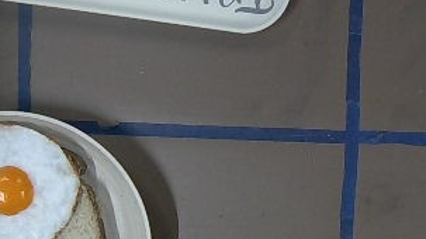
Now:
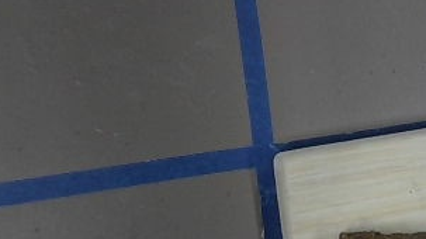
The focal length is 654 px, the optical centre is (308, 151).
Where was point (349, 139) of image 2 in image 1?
out of view
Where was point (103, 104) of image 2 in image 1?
out of view
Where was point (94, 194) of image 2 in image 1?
out of view
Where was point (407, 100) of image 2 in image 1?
out of view
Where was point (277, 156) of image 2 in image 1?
out of view
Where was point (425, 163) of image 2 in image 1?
out of view
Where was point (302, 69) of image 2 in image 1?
out of view
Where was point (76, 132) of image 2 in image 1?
out of view
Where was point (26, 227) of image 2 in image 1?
out of view
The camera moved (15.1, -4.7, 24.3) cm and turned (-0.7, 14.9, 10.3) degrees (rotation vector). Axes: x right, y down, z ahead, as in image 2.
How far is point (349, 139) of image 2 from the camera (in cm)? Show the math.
Same point in image 1: out of view, so can't triangulate
Depth ≈ 31.2 cm
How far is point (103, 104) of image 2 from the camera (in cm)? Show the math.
Same point in image 1: out of view, so can't triangulate
Depth ≈ 28.0 cm
